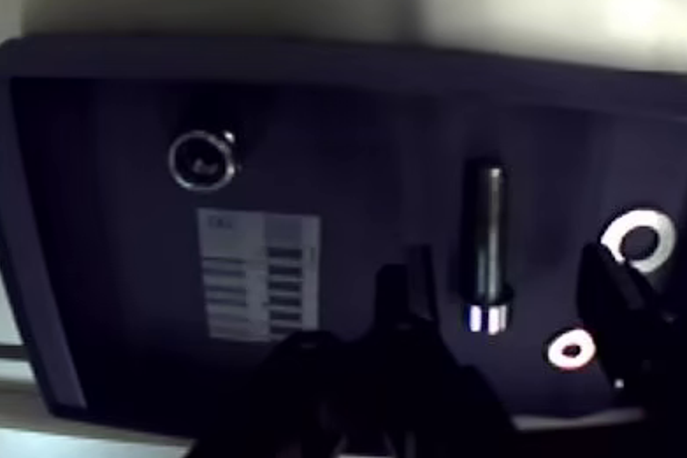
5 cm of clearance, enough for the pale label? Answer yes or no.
Yes.

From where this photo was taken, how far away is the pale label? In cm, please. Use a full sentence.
Looking through the camera, the pale label is about 20.1 cm away.

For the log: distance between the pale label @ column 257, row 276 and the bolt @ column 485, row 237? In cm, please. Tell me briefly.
Straight-line distance, the pale label to the bolt: 7.0 cm.

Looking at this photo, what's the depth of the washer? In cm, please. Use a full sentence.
Measured from the camera, the washer is 19.2 cm away.

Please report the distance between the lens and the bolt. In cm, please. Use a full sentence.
The camera's distance to the bolt comes out to 18.1 cm.

